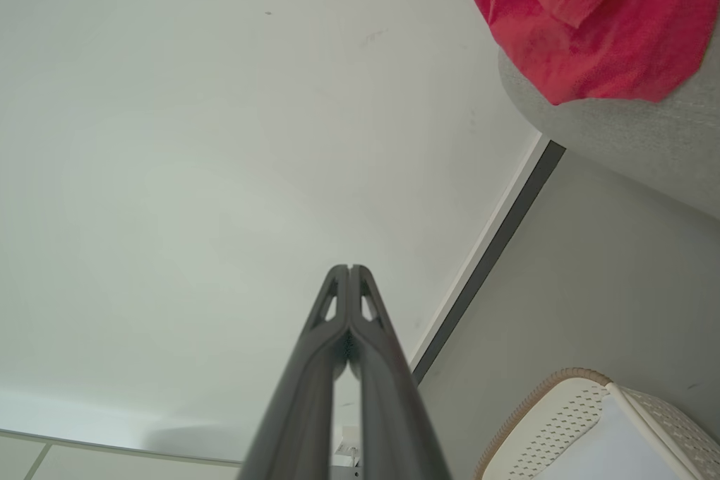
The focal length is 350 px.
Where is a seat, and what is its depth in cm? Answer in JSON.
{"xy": [692, 155], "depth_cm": 18.7}
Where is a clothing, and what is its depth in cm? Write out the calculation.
Position in the image: (598, 29)
Endpoints: (494, 38), (710, 38)
Span in the image = 710 − 494 = 216 px
True span ≈ 11.8 cm
Depth = focal length × true span ÷ span in the image = 350 × 11.8 ÷ 216 = 19.1 cm
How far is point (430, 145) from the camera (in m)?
0.64
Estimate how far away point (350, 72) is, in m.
0.56
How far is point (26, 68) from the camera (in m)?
0.52
